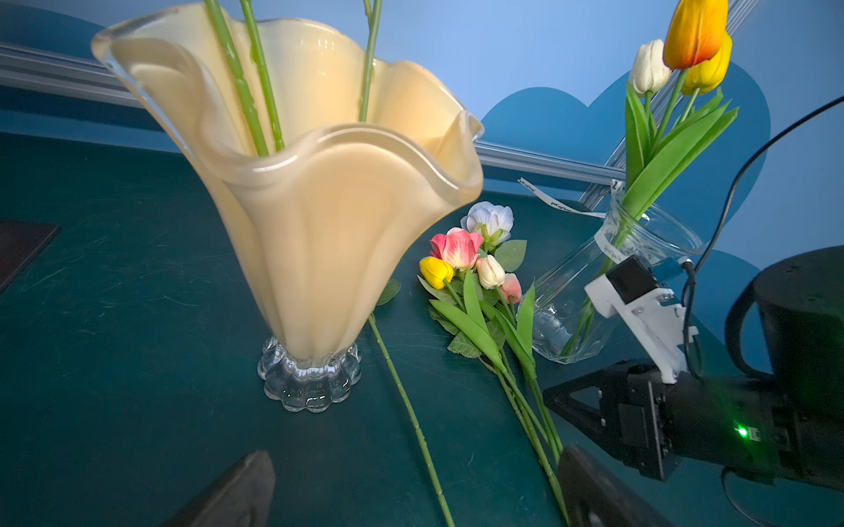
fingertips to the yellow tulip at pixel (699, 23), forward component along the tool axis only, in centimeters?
17.3

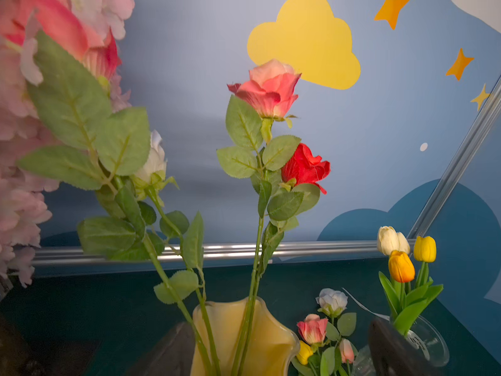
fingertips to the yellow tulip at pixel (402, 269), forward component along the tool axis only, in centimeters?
15.8

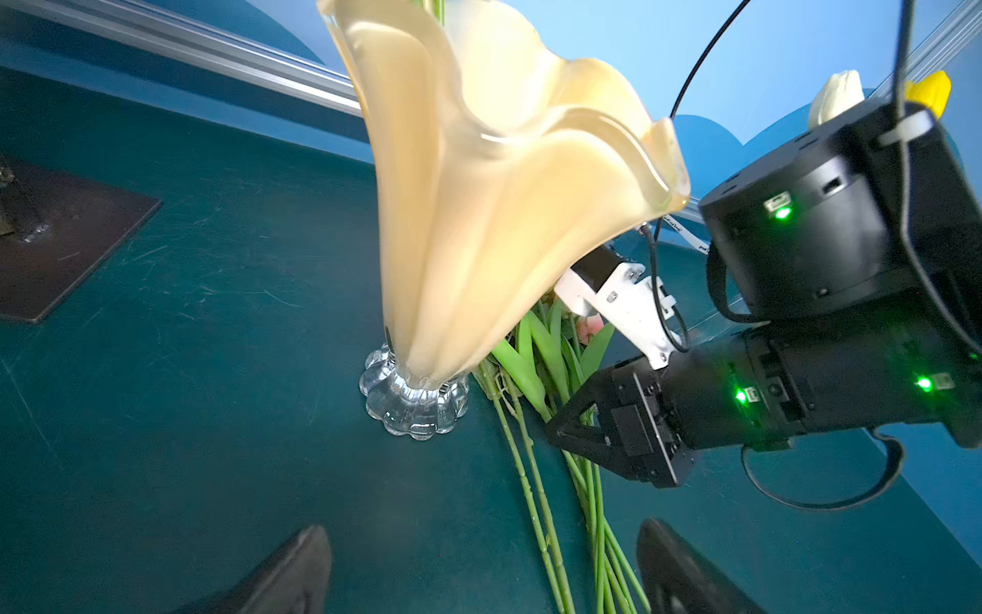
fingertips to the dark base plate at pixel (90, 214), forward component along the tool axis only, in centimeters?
21.1

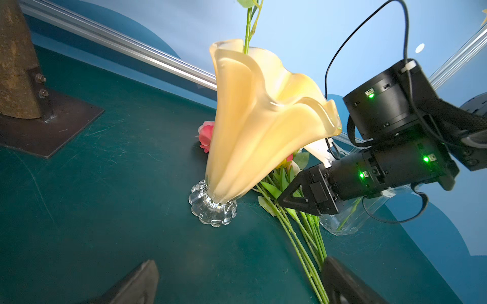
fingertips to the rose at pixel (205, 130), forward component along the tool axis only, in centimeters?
27.3

